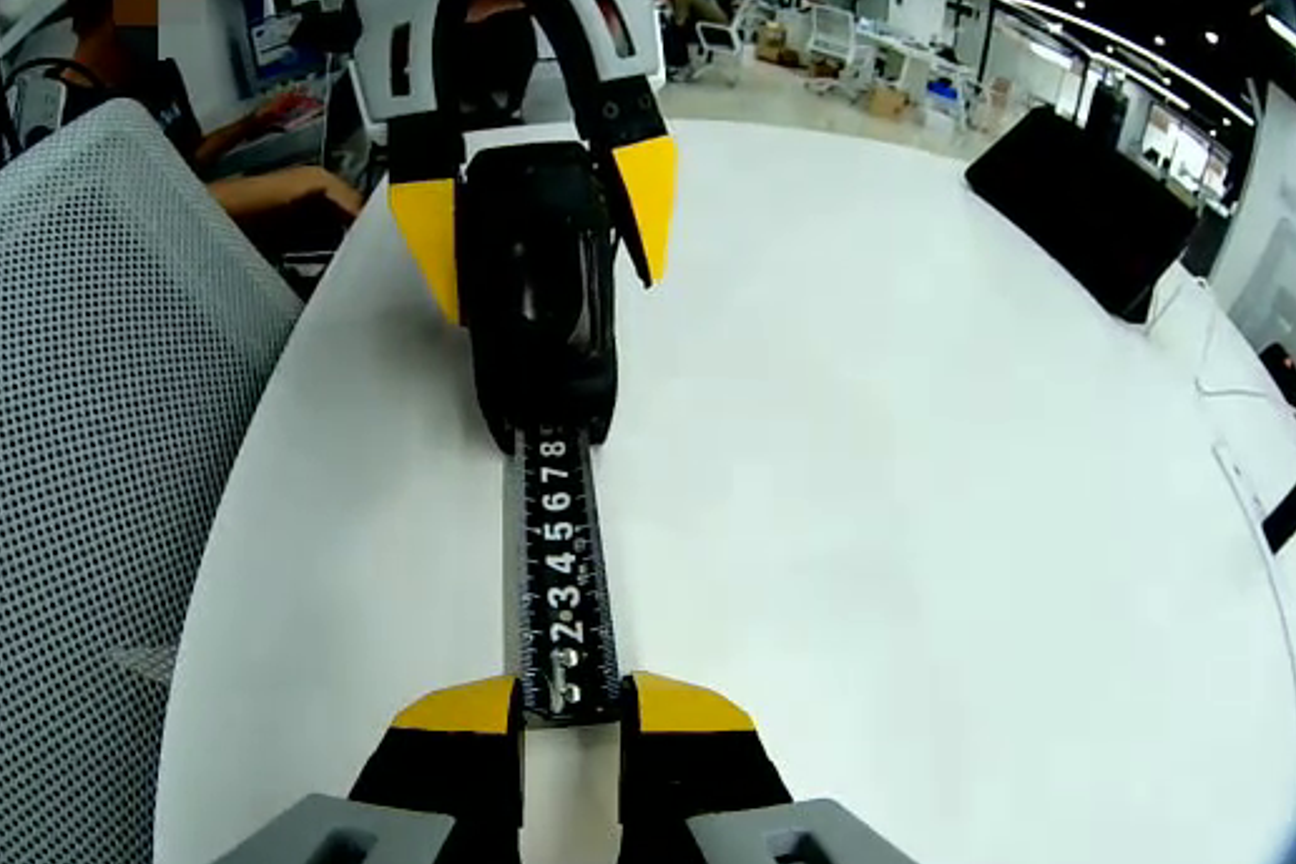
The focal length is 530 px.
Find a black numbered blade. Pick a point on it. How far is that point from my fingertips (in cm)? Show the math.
Where the fingertips would meet: pixel (588, 655), depth ≈ 12.5 cm
Black numbered blade: pixel (563, 616), depth ≈ 12.7 cm
Forward = object depth − fingertip depth = 12.7 − 12.5 = 0.2 cm
Right of the fingertips ≈ -0.6 cm
Down from the fingertips ≈ -1.0 cm
Total distance = √(forward² + right² + down²) = √(0.2² + (-0.6)² + (-1.0)²) = 1.2 cm
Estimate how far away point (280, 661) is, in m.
0.129
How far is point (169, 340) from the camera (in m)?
0.190
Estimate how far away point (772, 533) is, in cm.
15.6
